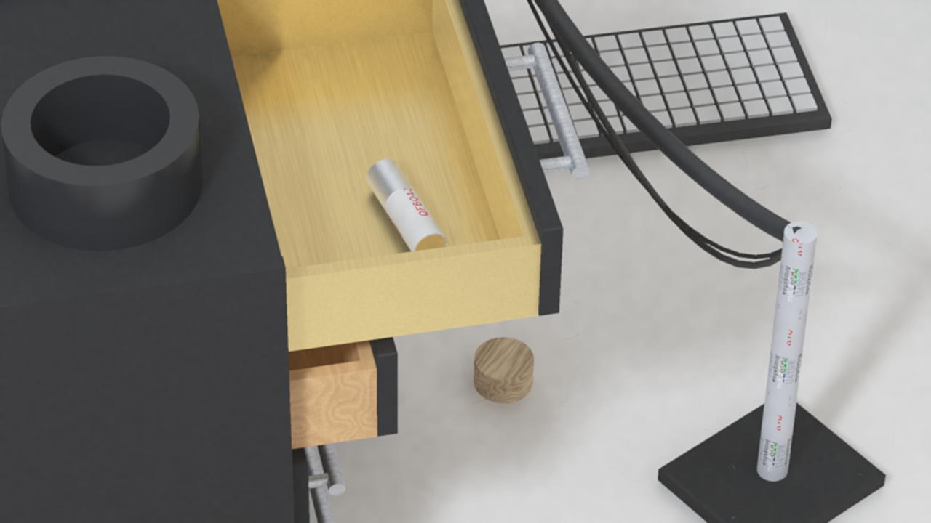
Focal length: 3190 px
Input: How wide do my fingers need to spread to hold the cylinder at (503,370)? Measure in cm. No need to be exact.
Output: Edge to edge, the cylinder at (503,370) spans 4 centimeters.
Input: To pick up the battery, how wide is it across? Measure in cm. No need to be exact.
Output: The span of the battery from edge to edge is 2 centimeters.
